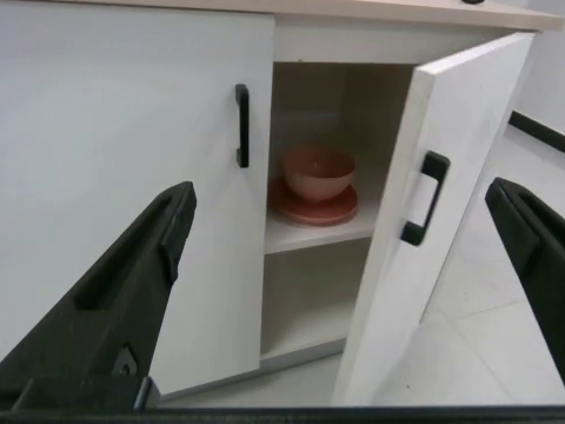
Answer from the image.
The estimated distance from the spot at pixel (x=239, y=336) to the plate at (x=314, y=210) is 264 mm.
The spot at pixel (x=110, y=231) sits 510 mm from the camera.
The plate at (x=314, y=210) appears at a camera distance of 707 mm.
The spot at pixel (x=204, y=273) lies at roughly 596 mm from the camera.
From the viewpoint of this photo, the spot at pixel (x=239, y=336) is 701 mm away.
